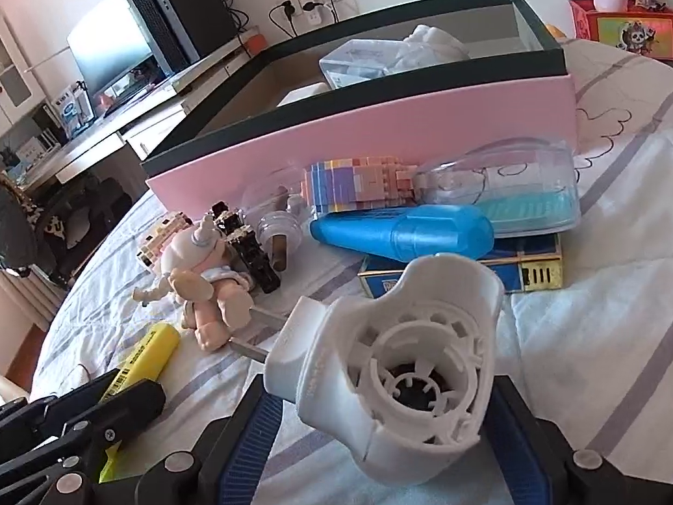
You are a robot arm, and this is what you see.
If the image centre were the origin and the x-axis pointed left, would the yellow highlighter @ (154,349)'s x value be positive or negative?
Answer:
positive
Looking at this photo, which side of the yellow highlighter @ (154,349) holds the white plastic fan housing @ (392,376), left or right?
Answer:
right
